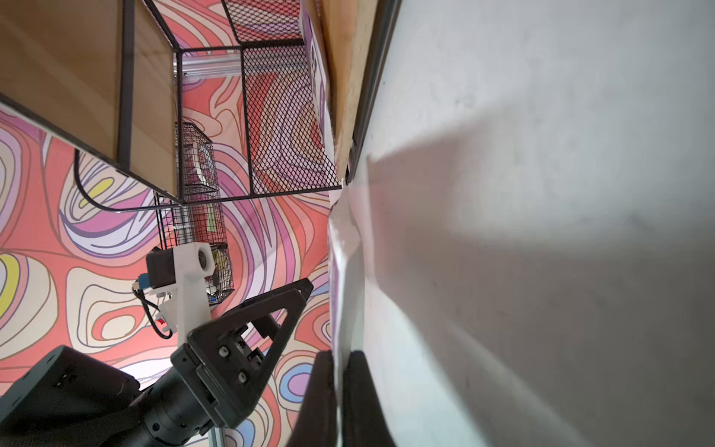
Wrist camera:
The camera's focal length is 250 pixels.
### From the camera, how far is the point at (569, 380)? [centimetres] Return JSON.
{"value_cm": 4.6}

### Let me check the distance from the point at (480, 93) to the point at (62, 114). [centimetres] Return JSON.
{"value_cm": 18.4}

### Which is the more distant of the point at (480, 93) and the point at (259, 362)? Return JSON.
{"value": "point at (259, 362)"}

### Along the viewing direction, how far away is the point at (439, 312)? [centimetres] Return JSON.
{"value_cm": 9.6}

